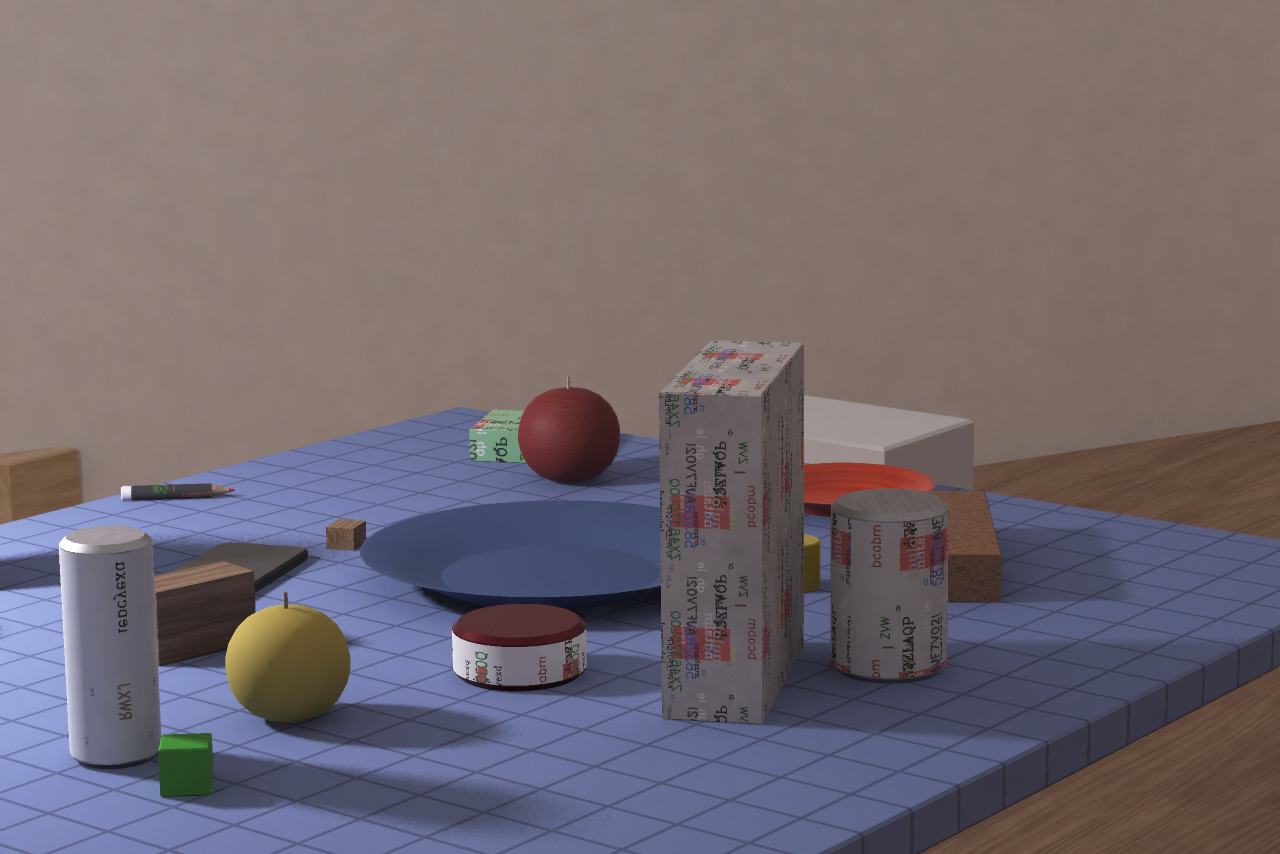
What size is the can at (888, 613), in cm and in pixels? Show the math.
Physical size ≈ 12.3 cm
Opposite edges: (887, 683), (890, 489)
Apparent size = √((890 − 887)² + (683 − 489)²) = 194 px
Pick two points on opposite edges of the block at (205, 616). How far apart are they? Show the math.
Physical size ≈ 5.8 cm
Opposite edges: (194, 567), (213, 653)
Apparent size = √((213 − 194)² + (653 − 567)²) = 88 px
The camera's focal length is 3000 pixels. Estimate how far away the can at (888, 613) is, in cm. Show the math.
Depth = focal length × physical size ÷ apparent size = 3000 × 12.3 ÷ 194 = 190.2 cm
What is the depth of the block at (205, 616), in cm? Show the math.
Depth = focal length × physical size ÷ apparent size = 3000 × 5.8 ÷ 88 = 197.7 cm
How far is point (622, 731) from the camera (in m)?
1.793
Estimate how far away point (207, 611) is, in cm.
195.1
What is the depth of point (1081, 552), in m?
2.187
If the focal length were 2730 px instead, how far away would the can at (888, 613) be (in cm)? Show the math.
Depth = focal length × physical size ÷ apparent size = 2730 × 12.3 ÷ 194 = 173.1 cm
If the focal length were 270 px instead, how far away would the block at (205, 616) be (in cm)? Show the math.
Depth = focal length × physical size ÷ apparent size = 270 × 5.8 ÷ 88 = 17.8 cm
